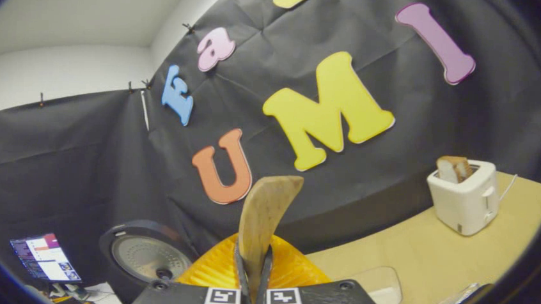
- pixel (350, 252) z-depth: 0.570 meters
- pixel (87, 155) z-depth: 0.810 meters
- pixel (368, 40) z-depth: 0.502 meters
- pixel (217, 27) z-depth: 0.773 meters
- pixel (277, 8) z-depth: 0.613 meters
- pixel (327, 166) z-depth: 0.631 meters
